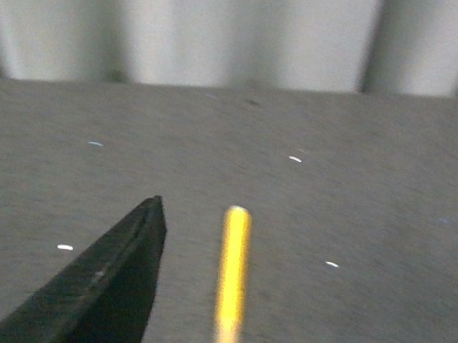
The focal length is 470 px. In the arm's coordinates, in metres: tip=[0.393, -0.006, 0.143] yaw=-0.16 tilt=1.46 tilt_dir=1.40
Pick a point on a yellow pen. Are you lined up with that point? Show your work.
Yellow pen: pixel (232, 305)
Going straight down, the gripper lands: below the picture
Error right in the picture ≈ -0.002 m
Error up in the picture ≈ 0.119 m
Picture right, in the arm's axes = (cos(yaw), sin(yaw)) = (cos(-0.16), sin(-0.16)) = (0.987, -0.159)
Picture up, in the arm's axes = (-sin(yaw), cos(yaw)) = (0.159, 0.987)
Move = error right * picture right + error up * picture up = -0.002 * (0.987, -0.159) + 0.119 * (0.159, 0.987) = (0.017, 0.118) m
New position = tip + move = (0.393, -0.006) + (0.017, 0.118) = (0.410, 0.112) m
Distance to move = sqrt(0.017^2 + 0.118^2) = 0.119 m
Lined up (within 0.02 m)? 0.119 >= 0.02, so no
